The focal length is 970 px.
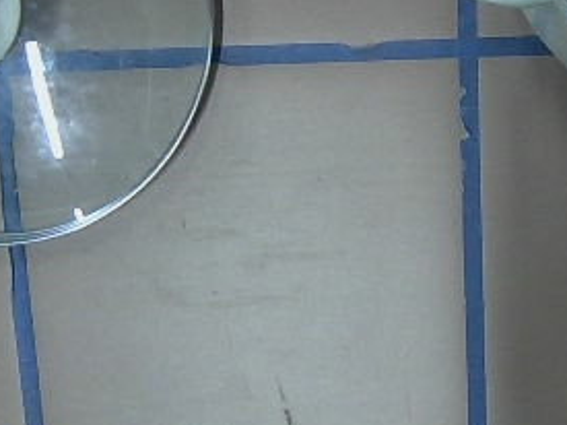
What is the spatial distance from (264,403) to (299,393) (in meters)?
0.020

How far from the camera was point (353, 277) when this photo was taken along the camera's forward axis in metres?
0.509

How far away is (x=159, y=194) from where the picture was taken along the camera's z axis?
51.9 cm

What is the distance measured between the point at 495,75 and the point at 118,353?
248 mm

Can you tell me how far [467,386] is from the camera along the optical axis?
0.508 metres

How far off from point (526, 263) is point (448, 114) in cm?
8.8

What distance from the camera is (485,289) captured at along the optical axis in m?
0.498

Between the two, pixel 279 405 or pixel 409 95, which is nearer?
pixel 409 95

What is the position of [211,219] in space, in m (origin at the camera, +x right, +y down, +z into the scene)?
(-0.037, 0.004, 0.517)

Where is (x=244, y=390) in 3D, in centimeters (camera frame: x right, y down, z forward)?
(-2.0, 9.6, 52.8)

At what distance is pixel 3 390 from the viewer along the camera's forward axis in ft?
1.808

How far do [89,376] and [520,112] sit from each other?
269 mm

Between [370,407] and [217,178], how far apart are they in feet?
0.479

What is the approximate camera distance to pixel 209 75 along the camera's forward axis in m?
0.501

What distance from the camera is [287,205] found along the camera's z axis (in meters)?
0.509

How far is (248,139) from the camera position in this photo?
507mm

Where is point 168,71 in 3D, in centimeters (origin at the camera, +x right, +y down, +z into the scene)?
(-5.7, -7.1, 50.6)

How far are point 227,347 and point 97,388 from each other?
0.244 feet

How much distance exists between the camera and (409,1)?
1.578ft

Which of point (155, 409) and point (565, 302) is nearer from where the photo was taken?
point (565, 302)
